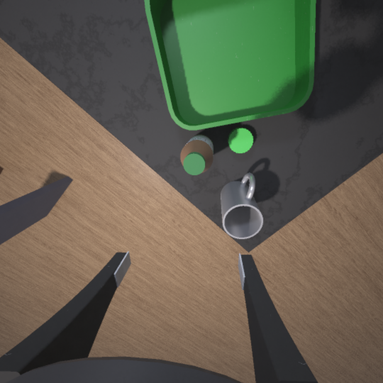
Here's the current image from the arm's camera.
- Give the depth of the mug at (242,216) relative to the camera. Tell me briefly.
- Relative to the camera, the mug at (242,216) sits at a depth of 39.2 cm.
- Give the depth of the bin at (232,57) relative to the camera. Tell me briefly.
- Relative to the camera, the bin at (232,57) sits at a depth of 32.3 cm.
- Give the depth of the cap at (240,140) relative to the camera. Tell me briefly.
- Relative to the camera, the cap at (240,140) sits at a depth of 35.5 cm.
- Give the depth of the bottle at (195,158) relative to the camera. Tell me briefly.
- Relative to the camera, the bottle at (195,158) sits at a depth of 25.9 cm.
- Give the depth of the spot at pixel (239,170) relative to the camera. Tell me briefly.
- Relative to the camera, the spot at pixel (239,170) sits at a depth of 39.9 cm.
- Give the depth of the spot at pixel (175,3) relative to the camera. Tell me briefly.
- Relative to the camera, the spot at pixel (175,3) sits at a depth of 30.7 cm.
